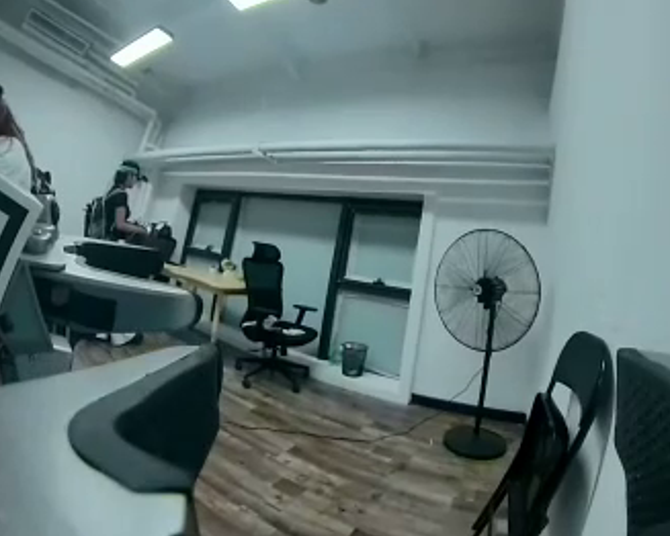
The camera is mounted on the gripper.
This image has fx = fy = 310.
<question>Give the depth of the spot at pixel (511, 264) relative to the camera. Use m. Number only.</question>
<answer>1.81</answer>
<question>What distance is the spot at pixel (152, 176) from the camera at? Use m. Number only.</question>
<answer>4.61</answer>
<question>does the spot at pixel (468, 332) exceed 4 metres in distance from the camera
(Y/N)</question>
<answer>N</answer>
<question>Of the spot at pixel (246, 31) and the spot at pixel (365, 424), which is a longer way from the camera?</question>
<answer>spot at pixel (246, 31)</answer>
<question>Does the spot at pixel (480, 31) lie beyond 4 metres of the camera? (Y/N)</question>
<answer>N</answer>
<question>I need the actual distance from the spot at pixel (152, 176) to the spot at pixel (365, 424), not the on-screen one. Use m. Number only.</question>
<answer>4.66</answer>
